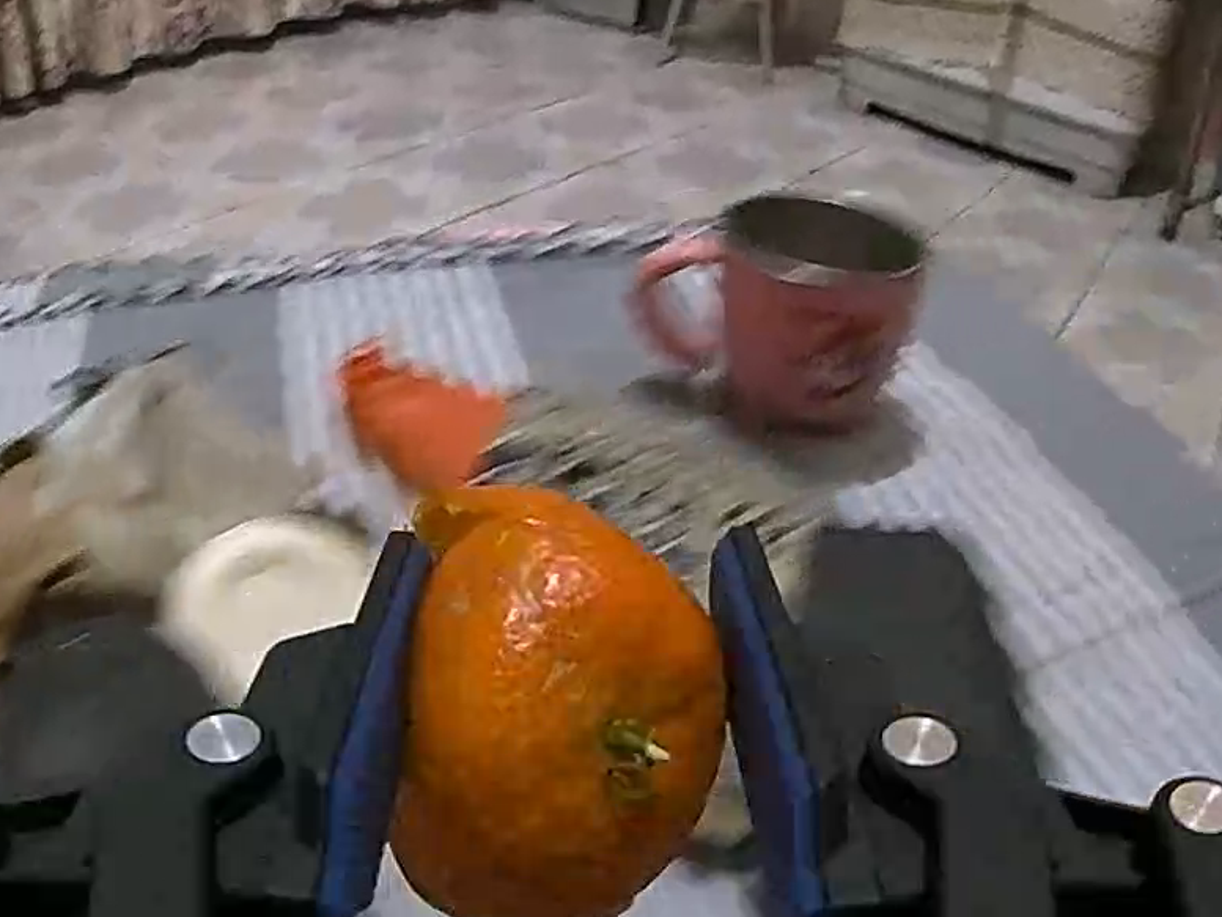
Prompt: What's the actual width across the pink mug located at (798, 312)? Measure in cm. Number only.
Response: 10.2

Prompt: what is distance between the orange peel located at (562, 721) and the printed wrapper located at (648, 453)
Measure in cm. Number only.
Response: 19.0

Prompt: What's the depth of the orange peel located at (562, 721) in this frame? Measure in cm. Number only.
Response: 8.9

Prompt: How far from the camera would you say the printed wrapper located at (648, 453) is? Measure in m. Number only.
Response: 0.277

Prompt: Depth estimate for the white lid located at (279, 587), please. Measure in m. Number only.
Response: 0.236

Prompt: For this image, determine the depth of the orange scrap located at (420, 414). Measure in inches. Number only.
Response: 12.9

